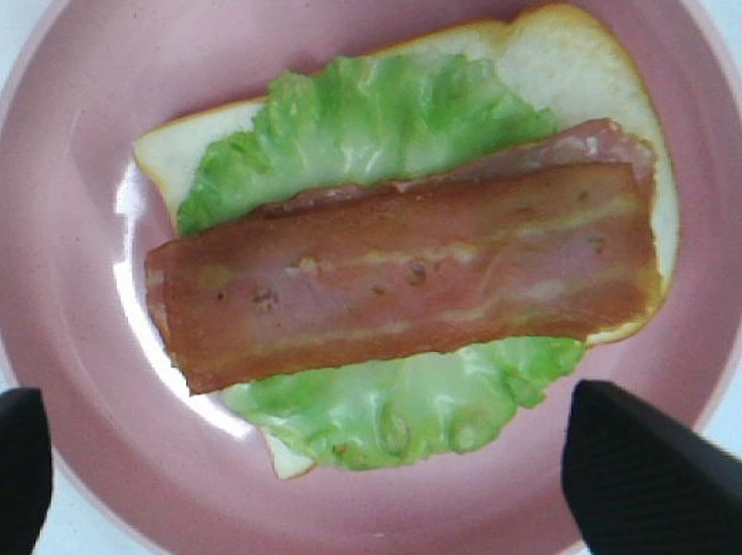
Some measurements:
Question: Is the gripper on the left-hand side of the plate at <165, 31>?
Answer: No.

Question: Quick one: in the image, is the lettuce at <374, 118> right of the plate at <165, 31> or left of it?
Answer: right

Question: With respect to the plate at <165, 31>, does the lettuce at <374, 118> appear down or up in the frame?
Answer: down

